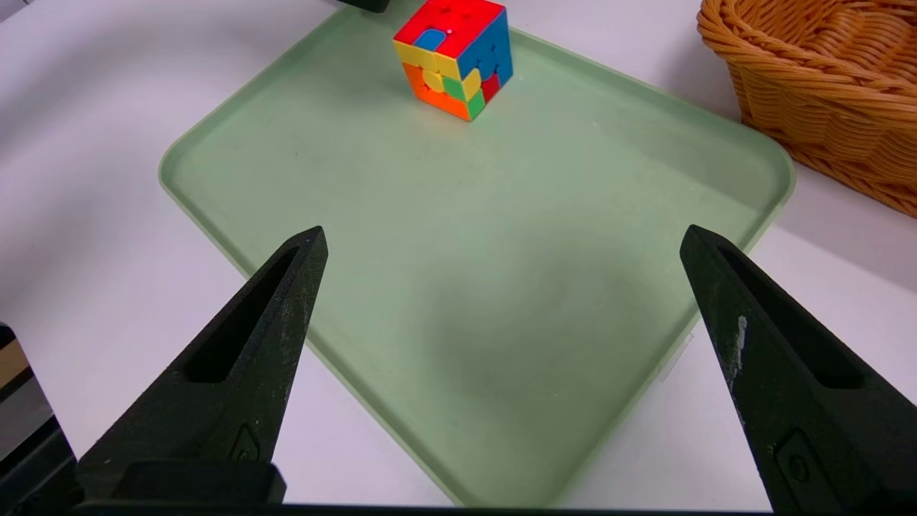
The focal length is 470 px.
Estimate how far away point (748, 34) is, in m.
0.215
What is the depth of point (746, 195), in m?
0.269
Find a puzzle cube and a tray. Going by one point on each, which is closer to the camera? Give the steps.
Puzzle cube: at (450, 41), depth ≈ 29.4 cm
Tray: at (504, 317), depth ≈ 26.3 cm
Compare the depths: 26.3 < 29.4
Closer: tray
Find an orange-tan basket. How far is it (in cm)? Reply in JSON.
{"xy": [819, 63], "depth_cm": 19.9}
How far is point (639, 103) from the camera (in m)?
0.314
